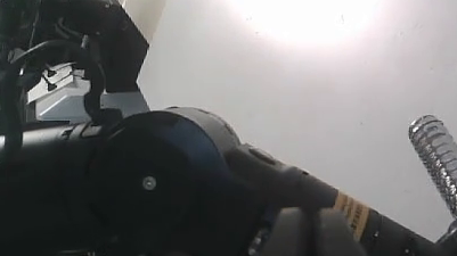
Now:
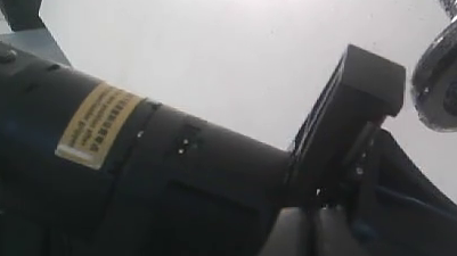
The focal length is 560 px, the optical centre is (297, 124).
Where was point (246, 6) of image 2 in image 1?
[338, 96]
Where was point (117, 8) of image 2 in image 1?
[212, 84]
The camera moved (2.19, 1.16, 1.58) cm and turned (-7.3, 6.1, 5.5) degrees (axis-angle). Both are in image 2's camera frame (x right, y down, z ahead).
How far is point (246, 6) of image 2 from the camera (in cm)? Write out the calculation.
Same point in image 1: (338, 96)
Lens distortion: small
Without the rotation = (338, 96) rotated by (7.3, -6.1, -5.5) degrees = (272, 23)
Parallax in x = 272 − 246 = 26 px
Pixels from centre = 272 − 297 = -25 px
Depth = (focal length × move right − pixels from centre × move ahead) ÷ parallax = (560 × 2.19 − (-25) × 1.58) ÷ 26 = (1226.4 − (-39.5)) ÷ 26 = 1265.9 ÷ 26 = 48.7 cm
